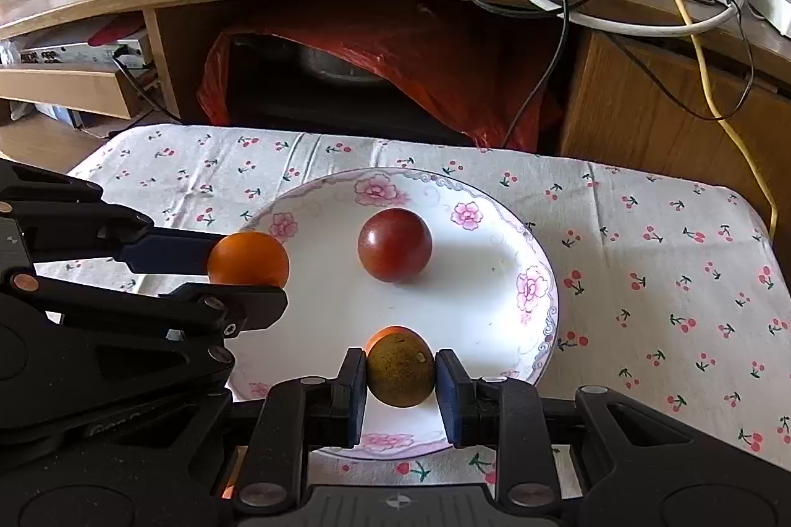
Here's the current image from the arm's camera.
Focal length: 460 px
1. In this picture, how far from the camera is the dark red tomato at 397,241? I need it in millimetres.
The depth of the dark red tomato at 397,241 is 245 millimetres.
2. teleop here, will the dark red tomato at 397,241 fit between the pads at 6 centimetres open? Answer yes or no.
Yes.
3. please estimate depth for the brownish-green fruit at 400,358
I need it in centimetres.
From the lens, the brownish-green fruit at 400,358 is about 13.6 centimetres away.
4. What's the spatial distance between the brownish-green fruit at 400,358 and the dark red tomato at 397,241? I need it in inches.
The distance from the brownish-green fruit at 400,358 to the dark red tomato at 397,241 is 4.6 inches.
